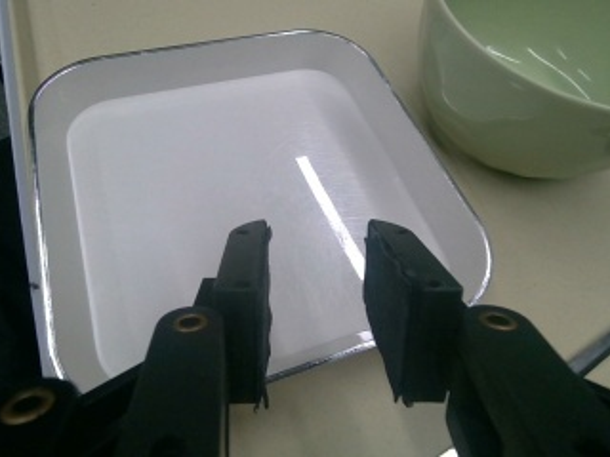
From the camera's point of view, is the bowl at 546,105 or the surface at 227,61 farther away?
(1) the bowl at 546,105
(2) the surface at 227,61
(2) the surface at 227,61
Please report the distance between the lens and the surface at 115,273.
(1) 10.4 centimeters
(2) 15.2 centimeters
(2) 15.2 centimeters
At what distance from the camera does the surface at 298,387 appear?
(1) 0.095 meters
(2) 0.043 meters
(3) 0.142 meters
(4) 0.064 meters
(3) 0.142 meters
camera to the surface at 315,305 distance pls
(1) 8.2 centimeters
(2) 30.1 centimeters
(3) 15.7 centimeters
(3) 15.7 centimeters
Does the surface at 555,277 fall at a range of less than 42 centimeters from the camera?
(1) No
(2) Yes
(2) Yes
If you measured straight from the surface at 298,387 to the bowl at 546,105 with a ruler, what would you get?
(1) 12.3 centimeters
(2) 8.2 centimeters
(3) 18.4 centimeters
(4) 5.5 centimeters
(1) 12.3 centimeters
